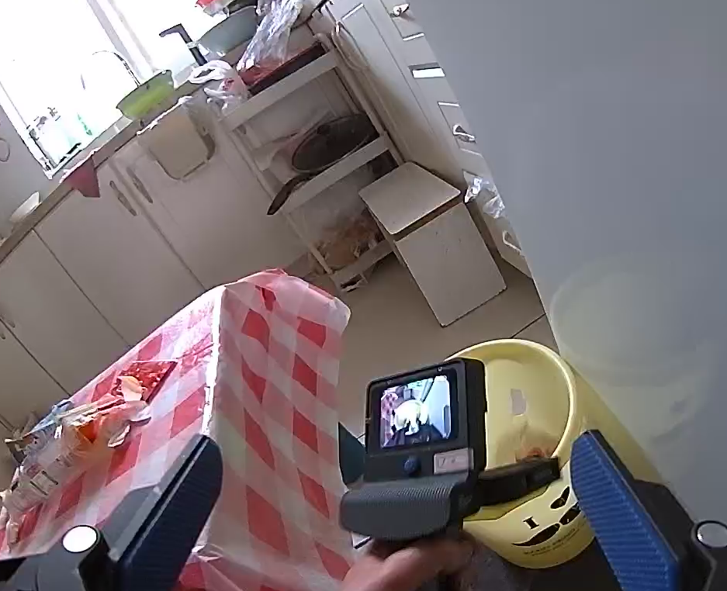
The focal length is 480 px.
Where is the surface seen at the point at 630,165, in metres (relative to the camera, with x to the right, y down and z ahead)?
(0.129, -0.065, 0.200)

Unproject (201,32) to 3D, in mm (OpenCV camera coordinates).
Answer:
(-705, -1116, 1720)

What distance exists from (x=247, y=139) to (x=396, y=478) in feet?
4.239

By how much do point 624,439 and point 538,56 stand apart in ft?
1.290

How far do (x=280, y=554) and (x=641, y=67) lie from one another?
0.436 m

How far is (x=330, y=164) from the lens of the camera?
134.4 centimetres

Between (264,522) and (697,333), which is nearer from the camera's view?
(697,333)

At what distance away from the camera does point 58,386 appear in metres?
1.595

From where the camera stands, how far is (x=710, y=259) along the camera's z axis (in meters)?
0.177

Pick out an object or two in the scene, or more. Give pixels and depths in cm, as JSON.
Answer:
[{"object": "bin", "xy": [541, 523], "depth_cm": 46.1}, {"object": "white stool", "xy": [436, 243], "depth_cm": 100.1}]

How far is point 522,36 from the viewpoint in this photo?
21.3 cm

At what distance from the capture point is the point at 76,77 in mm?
1700

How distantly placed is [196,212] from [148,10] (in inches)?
42.49

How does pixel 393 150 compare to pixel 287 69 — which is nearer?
pixel 287 69

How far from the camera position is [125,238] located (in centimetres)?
146.9

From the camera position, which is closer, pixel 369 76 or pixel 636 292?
pixel 636 292

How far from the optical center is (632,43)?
0.478ft

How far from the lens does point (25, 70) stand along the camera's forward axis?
1.607 metres
